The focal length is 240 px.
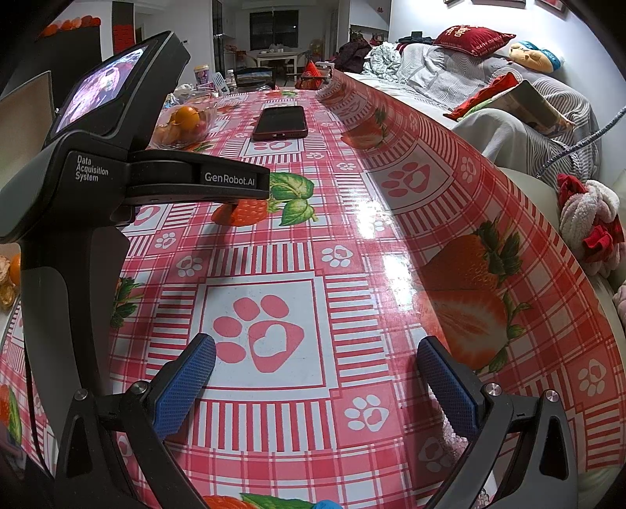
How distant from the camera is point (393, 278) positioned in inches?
5.52

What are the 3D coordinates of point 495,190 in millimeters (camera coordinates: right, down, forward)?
(111, -48, 113)

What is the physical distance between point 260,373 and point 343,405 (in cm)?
4.2

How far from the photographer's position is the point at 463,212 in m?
0.139

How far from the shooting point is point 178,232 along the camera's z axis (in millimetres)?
166

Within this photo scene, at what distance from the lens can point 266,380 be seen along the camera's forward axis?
0.336 feet

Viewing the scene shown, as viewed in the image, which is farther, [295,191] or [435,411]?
[295,191]

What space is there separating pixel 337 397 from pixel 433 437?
5.1cm

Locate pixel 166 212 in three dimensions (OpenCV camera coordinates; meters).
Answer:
(-0.134, -0.049, 0.183)

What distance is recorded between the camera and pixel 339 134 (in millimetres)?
292

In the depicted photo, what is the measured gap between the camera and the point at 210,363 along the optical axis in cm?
10.1

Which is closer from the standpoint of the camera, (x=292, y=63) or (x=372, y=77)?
(x=372, y=77)

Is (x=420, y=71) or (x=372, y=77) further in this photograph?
(x=372, y=77)

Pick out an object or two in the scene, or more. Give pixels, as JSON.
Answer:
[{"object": "glass bowl", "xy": [183, 125]}]

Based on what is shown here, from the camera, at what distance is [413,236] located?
160 mm

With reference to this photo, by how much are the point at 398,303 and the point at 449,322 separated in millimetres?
32

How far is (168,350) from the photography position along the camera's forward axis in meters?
0.108

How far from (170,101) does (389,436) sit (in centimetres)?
129.9
